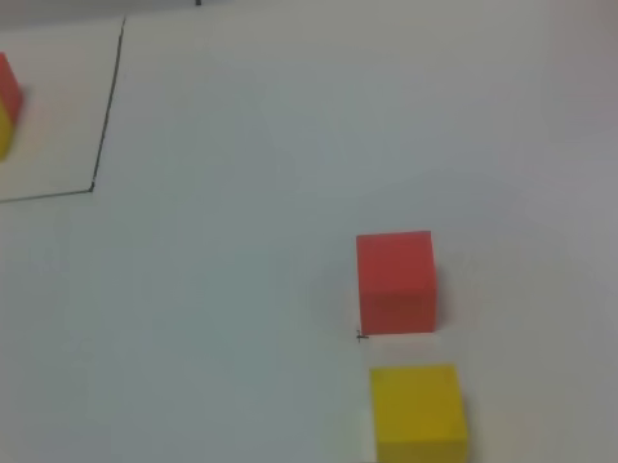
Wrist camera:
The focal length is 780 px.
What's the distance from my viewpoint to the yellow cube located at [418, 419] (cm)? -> 35.9 centimetres
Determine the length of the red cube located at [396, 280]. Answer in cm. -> 5.5 centimetres
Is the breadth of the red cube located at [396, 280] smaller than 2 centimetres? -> no
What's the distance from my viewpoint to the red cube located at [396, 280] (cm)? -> 40.8 centimetres
